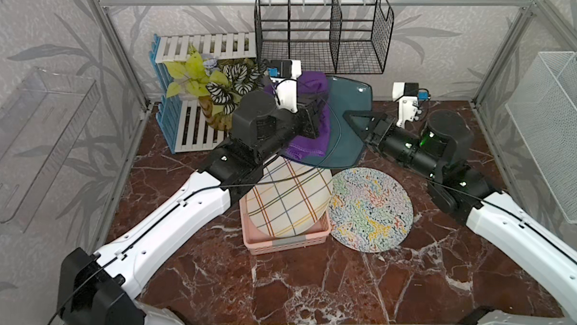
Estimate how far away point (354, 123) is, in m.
0.687
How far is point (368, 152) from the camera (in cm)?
67.3
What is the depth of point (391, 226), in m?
0.934
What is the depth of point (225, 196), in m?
0.510
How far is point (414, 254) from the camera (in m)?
0.889
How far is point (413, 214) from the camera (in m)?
0.945
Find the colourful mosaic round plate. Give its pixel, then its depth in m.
(371, 210), 0.959 m
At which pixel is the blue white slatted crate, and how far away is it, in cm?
(179, 120), 115.2 cm
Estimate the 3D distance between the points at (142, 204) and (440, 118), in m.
0.813
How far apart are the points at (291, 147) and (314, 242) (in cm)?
33.8
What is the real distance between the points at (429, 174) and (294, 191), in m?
0.426
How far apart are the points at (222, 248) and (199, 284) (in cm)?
9.6
